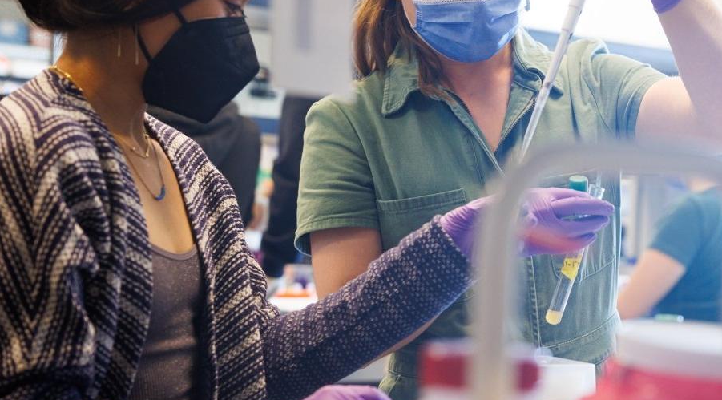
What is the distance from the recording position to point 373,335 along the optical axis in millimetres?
1312

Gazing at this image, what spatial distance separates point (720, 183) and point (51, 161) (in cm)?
76

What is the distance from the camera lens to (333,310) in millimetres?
1334

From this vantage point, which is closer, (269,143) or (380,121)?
(380,121)

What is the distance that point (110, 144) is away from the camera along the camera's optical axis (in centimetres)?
119

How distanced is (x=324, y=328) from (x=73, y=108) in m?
0.44

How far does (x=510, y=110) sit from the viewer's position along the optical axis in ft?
5.05

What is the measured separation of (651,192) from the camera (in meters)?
5.05

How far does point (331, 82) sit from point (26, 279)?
0.51 meters

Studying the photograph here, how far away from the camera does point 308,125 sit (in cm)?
158

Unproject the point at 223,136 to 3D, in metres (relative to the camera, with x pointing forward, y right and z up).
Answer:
(3.25, -0.45, 0.21)

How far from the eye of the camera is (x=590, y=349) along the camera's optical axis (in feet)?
4.84

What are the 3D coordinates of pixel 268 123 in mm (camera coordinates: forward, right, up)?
(4520, -422, 349)

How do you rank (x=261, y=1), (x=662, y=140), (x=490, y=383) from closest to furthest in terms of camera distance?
(x=490, y=383)
(x=662, y=140)
(x=261, y=1)

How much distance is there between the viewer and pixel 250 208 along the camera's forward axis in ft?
12.0

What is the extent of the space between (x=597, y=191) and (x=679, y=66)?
0.76 ft

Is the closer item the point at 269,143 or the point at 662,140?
the point at 662,140

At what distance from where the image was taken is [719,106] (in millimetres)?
1465

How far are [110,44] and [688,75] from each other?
0.83 m

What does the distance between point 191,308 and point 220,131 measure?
199 centimetres

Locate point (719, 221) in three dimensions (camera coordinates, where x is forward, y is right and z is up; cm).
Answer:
(343, 126, -8)

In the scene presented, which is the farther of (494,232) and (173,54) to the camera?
(173,54)

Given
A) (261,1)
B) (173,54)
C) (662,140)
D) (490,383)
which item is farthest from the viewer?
(261,1)
